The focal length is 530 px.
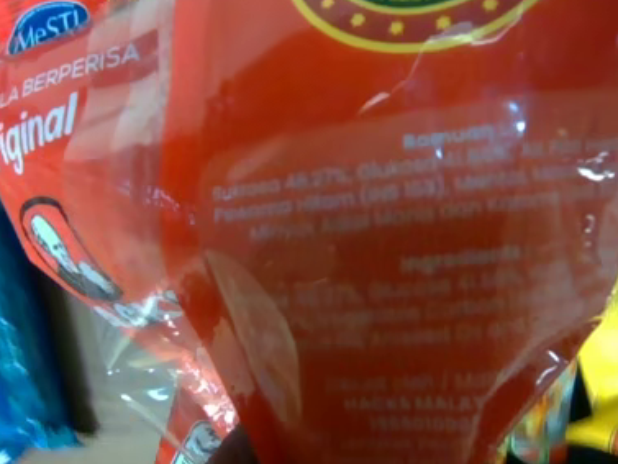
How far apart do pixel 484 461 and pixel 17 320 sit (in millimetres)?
243

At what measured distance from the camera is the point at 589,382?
7.40 inches

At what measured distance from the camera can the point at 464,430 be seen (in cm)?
6.3

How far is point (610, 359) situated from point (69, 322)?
0.244 metres

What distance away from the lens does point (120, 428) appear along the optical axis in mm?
280

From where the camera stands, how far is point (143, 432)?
0.277m

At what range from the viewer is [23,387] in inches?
9.97

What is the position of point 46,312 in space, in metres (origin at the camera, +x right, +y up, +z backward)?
(-0.130, -0.040, -0.272)

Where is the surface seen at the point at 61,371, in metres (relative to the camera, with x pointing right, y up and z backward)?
(-0.127, -0.072, -0.280)

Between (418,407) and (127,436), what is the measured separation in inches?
10.07

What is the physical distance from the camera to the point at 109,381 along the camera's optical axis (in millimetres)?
275

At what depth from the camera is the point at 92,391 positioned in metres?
0.279

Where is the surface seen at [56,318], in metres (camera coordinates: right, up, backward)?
(-0.126, -0.044, -0.274)

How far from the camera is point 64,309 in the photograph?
0.271 m

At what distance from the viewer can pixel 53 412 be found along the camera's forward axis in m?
0.263

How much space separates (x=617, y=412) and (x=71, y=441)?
249 millimetres
